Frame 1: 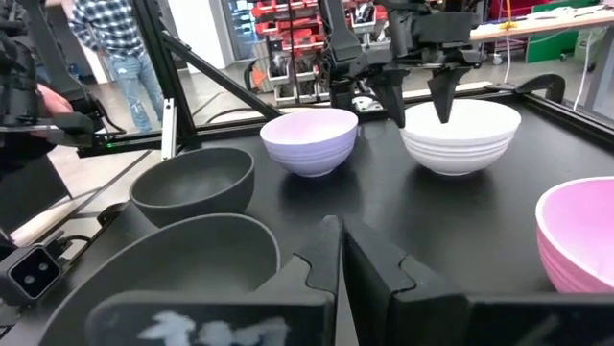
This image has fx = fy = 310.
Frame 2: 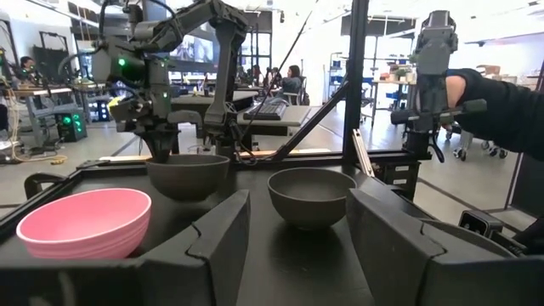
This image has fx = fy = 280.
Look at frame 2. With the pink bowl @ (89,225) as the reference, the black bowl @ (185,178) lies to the right in the picture.
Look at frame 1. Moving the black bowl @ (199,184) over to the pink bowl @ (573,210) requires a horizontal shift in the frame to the right.
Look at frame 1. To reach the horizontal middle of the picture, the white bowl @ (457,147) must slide left.
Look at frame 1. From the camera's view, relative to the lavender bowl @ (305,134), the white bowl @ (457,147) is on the right.
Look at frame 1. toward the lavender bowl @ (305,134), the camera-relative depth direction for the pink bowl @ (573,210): farther
